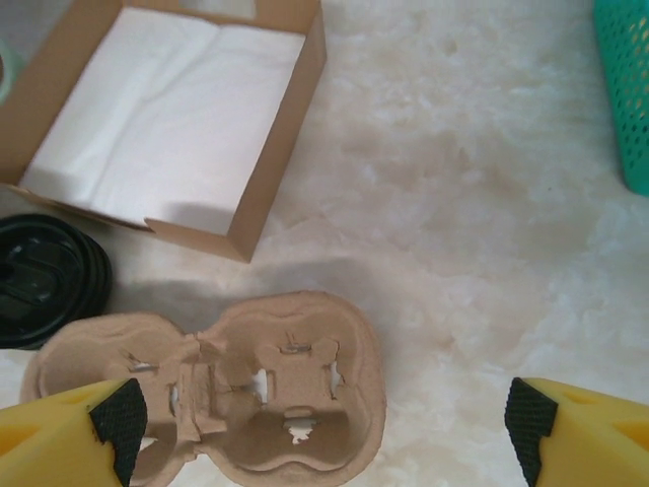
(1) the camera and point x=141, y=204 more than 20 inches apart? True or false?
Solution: false
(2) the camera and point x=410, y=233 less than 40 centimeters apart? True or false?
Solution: true
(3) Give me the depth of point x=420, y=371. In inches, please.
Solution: 10.4 inches
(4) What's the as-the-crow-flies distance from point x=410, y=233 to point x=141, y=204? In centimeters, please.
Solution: 20.3 centimeters
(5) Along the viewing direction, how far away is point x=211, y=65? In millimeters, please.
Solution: 343 millimeters
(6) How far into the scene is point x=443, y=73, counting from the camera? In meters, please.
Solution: 0.345 meters
